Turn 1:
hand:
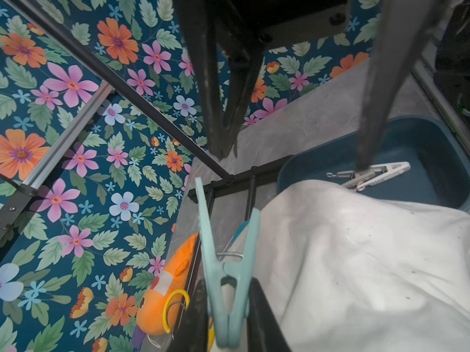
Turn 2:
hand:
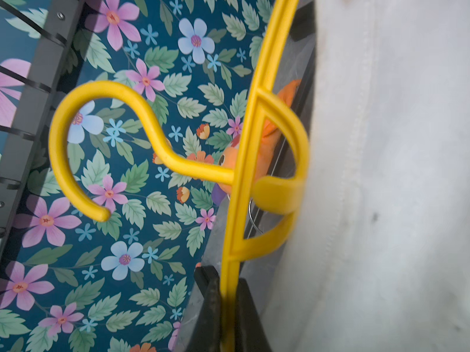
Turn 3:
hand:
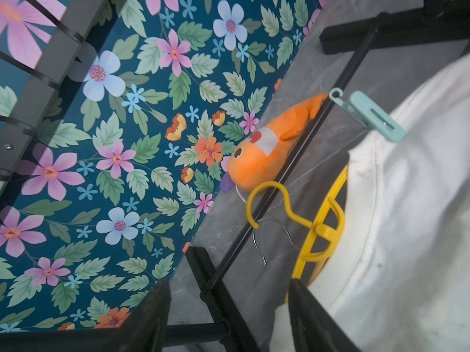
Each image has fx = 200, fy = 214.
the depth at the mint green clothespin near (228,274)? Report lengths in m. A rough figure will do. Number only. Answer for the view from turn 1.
0.09

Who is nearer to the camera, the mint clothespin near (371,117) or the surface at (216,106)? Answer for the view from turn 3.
mint clothespin near (371,117)

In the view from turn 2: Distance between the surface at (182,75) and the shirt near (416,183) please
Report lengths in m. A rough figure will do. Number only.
0.48

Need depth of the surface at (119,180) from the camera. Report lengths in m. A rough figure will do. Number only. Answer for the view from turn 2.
0.42

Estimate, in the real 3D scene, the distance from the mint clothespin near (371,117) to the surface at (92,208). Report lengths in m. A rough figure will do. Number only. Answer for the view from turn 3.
0.49

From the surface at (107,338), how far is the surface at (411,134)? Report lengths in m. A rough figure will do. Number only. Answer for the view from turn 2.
0.63

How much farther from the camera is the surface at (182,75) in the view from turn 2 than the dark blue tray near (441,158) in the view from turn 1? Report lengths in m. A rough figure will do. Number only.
0.16

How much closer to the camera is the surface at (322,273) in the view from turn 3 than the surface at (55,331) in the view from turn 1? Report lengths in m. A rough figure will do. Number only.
0.25

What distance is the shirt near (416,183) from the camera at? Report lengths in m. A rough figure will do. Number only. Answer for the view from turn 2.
0.07

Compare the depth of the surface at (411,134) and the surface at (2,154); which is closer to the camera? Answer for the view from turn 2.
surface at (411,134)

